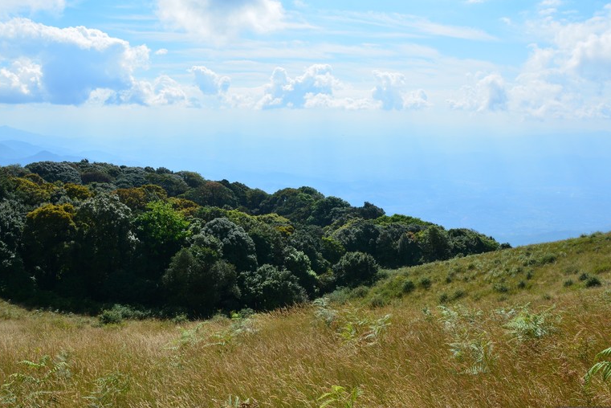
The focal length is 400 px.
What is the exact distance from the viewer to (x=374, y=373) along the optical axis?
4067 mm

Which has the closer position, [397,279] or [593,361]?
[593,361]

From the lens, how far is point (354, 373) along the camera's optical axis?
415 centimetres

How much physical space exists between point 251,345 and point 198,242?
25.1 m

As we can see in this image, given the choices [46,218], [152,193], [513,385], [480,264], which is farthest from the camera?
[152,193]

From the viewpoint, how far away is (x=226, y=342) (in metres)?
6.54

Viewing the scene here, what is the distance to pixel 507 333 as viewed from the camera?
180 inches

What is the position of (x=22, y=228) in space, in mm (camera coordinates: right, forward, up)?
(-20016, 28703, -1722)

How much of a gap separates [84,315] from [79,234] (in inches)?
336

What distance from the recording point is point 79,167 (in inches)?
2884

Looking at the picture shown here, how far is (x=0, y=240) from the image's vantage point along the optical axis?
26.8 meters

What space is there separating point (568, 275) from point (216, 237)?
24.3 meters

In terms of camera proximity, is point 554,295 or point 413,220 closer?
point 554,295

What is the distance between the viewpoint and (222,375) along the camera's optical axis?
14.6ft

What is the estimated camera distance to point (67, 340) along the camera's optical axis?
8.05 metres

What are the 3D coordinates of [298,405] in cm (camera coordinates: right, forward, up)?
(-6, 362, -179)

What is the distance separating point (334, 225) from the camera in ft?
224

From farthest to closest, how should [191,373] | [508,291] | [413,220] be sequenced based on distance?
[413,220] → [508,291] → [191,373]

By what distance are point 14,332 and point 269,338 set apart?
27.6ft

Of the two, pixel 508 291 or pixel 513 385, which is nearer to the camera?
pixel 513 385

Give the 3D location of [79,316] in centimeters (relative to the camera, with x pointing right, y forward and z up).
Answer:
(-1206, 2179, -598)

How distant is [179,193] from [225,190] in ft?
26.2

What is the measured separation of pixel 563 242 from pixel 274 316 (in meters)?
21.8
